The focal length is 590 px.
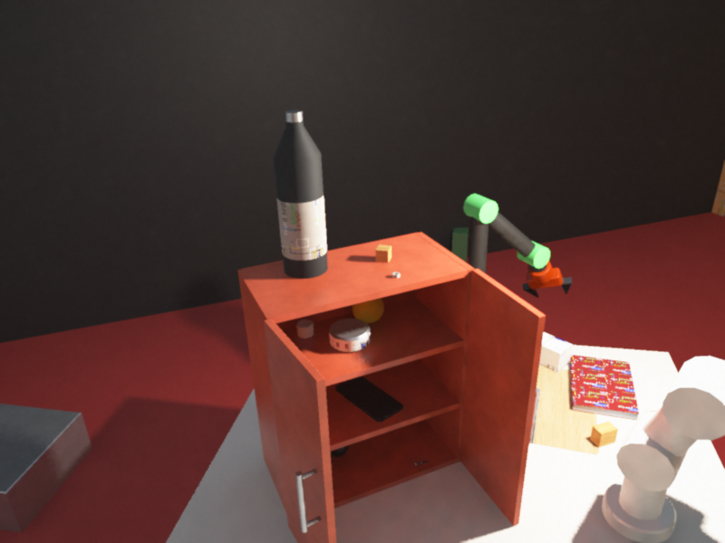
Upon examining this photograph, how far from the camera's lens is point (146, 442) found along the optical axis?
260.7 cm

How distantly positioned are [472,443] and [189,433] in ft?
5.698

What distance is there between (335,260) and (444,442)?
1.789 feet

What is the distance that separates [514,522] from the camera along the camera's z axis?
47.43 inches

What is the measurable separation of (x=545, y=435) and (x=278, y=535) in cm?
68.1

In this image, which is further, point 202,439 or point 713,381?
point 202,439

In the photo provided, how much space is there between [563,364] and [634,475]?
1.875 ft

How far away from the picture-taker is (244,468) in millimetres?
1378

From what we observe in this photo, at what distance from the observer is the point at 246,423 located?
1517 millimetres

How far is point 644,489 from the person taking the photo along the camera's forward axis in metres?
1.122

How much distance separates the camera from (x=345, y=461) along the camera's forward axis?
1.371 m

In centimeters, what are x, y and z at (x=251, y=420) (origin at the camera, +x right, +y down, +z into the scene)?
(-28.9, 38.8, 152.9)

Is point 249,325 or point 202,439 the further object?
point 202,439

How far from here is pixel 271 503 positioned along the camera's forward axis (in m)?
1.283

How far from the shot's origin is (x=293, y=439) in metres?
1.026

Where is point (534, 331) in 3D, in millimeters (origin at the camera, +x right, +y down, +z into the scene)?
(295, 103, 1007)

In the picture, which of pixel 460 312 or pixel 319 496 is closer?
pixel 319 496

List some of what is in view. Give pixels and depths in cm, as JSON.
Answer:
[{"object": "cube", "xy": [383, 253], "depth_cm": 118.6}, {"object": "bottle", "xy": [300, 201], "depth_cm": 106.8}, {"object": "box", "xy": [555, 353], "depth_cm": 165.5}, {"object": "phone", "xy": [369, 398], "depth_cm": 130.5}]
